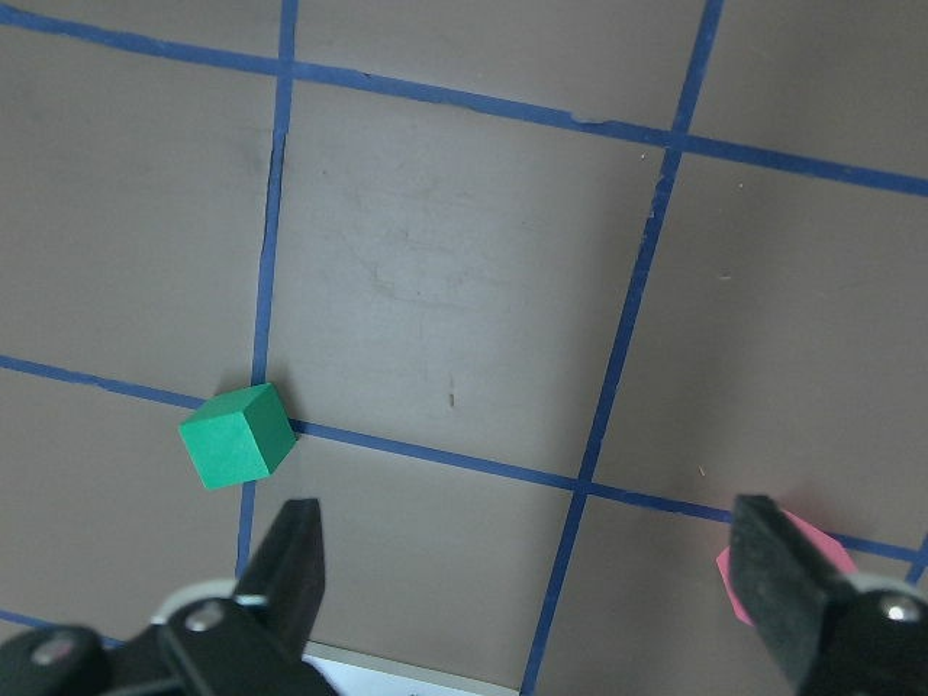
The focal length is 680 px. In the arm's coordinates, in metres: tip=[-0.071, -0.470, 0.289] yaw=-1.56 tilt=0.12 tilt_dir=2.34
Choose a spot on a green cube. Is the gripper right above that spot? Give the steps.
Green cube: at (239, 435)
Spot straight below the gripper: (542, 277)
Error right in the image ~ -0.194 m
Error up in the image ~ -0.094 m
Image right, in the arm's axes = (cos(yaw), sin(yaw)) = (cos(-1.56), sin(-1.56)) = (0.011, -1.000)
Image up, in the arm's axes = (-sin(yaw), cos(yaw)) = (1.000, 0.011)
Move = error right * image right + error up * image up = -0.194 * (0.011, -1.000) + (-0.094) * (1.000, 0.011) = (-0.096, 0.193) m
New position = tip + move = (-0.071, -0.470) + (-0.096, 0.193) = (-0.167, -0.277) m
Length of the move = sqrt((-0.096)**2 + 0.193**2) = 0.216 m
Lined up (within 0.02 m)? 0.216 >= 0.02, so no
